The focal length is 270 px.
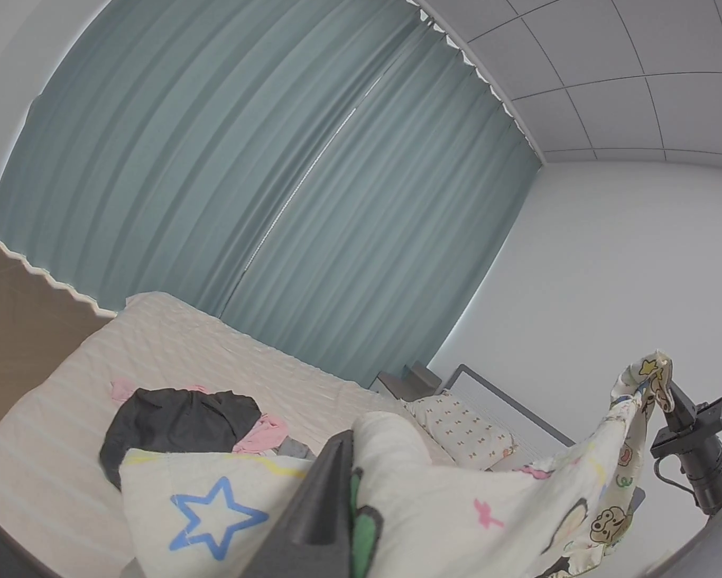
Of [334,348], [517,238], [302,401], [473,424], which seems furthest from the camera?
[517,238]

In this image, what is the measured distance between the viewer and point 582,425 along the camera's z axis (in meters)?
1.114

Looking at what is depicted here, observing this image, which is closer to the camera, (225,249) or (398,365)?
(225,249)

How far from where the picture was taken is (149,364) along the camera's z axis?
2.191 feet

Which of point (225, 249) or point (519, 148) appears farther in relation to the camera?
point (519, 148)

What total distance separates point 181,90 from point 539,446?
2.773 meters

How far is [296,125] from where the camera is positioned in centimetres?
140.6

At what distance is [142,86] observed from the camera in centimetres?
100.8

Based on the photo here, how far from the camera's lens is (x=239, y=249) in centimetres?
147.9

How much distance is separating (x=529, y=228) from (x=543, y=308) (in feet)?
2.552

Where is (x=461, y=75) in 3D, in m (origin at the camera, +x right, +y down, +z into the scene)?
(0.780, -1.634, 1.706)

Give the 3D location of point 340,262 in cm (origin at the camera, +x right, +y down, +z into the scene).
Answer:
(-13.1, -17.4, 174.9)

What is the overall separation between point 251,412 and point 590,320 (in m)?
1.849

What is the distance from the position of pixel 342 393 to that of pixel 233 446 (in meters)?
0.883

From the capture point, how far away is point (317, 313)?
5.833 feet

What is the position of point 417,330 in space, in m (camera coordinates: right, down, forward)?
(0.451, 0.334, 2.153)

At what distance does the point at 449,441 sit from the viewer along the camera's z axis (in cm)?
138.5

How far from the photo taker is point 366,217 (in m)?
1.732

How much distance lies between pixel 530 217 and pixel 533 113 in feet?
2.936

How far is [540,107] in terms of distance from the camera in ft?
5.607

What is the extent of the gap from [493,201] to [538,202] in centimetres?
46.9

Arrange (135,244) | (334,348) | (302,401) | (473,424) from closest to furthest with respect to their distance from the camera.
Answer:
(302,401)
(135,244)
(473,424)
(334,348)

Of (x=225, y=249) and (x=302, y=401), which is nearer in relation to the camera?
(x=302, y=401)
